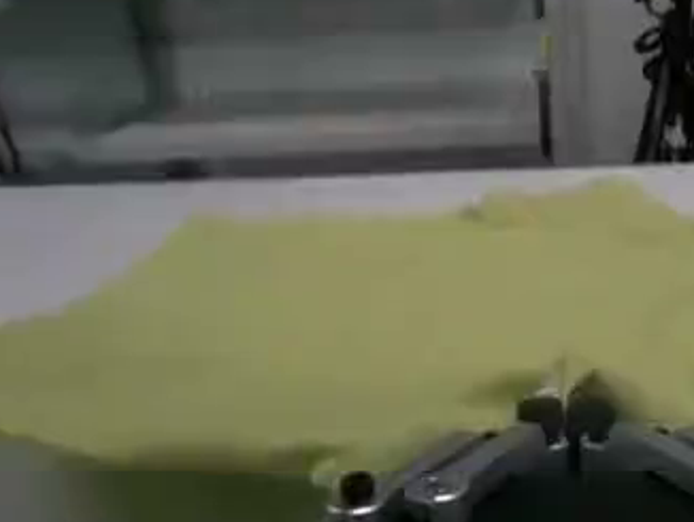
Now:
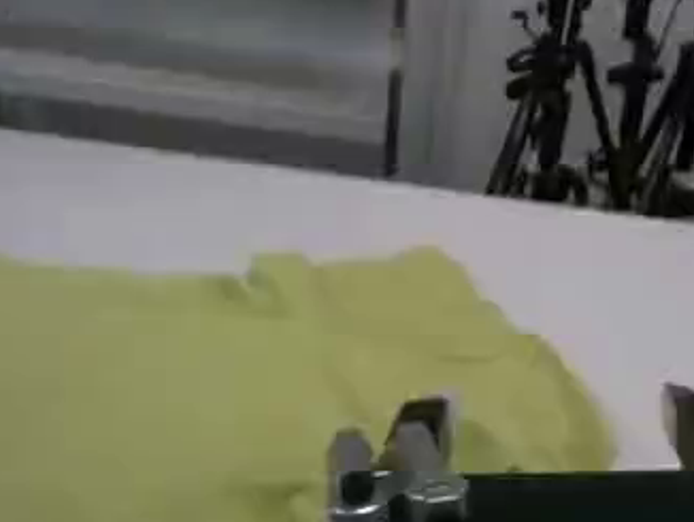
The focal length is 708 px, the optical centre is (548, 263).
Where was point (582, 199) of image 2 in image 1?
out of view
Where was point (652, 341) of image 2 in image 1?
out of view
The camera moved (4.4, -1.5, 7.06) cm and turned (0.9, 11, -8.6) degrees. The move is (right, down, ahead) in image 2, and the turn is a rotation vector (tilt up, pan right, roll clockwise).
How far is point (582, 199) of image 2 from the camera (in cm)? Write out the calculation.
Same point in image 1: out of view, so can't triangulate
Estimated depth ≈ 128.8 cm
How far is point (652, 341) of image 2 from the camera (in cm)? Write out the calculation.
Same point in image 1: out of view, so can't triangulate
Estimated depth ≈ 49.5 cm
